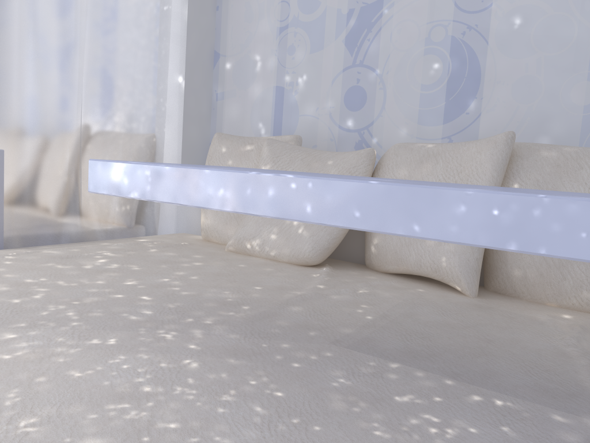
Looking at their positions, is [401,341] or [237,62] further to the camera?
[237,62]

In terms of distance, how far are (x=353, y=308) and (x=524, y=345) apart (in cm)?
41

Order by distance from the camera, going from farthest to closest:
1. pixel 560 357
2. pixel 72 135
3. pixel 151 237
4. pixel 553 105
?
pixel 151 237, pixel 72 135, pixel 553 105, pixel 560 357

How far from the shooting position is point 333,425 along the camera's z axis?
721mm

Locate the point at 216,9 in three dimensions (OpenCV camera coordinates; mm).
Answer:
(-405, -1099, 2651)

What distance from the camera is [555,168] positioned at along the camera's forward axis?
155 cm

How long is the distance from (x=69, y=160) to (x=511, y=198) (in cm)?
199

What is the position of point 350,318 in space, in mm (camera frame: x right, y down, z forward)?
(134, 235, 1245)

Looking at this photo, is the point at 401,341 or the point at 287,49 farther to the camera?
the point at 287,49

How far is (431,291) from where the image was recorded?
1570mm

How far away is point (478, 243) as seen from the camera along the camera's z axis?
1.94 feet

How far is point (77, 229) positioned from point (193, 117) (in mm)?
820

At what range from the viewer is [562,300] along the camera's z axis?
4.90 ft

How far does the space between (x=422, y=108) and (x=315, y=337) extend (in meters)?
1.29

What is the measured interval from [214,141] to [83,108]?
0.58 metres

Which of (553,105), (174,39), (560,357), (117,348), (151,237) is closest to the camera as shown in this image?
(117,348)

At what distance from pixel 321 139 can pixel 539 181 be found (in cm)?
104

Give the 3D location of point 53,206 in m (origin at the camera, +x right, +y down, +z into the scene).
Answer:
(-0.99, -0.06, 2.10)

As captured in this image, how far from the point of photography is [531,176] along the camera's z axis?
1565 millimetres

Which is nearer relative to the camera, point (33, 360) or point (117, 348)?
point (33, 360)

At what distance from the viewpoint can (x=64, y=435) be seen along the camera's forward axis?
0.63 metres

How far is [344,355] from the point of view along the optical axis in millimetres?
999

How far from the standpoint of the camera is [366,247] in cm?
189
